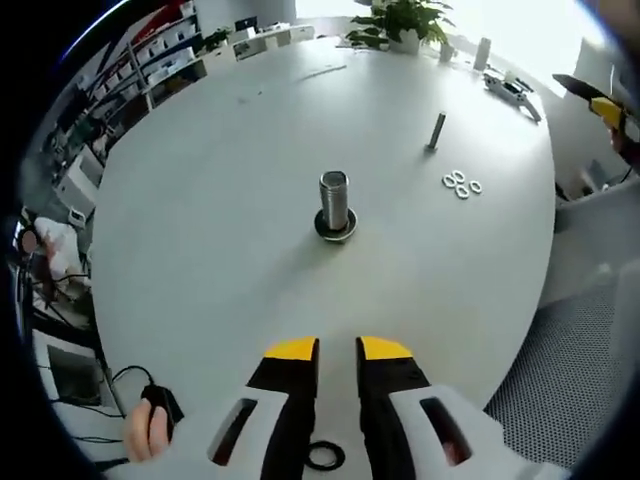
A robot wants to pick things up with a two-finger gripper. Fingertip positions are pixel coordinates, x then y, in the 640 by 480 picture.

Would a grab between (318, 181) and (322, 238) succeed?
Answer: Yes

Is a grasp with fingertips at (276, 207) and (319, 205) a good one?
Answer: No

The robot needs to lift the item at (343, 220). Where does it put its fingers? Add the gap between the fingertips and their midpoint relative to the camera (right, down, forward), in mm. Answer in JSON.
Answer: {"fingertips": [[310, 202], [360, 206]], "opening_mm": 40, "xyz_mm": [0, -30, 163]}

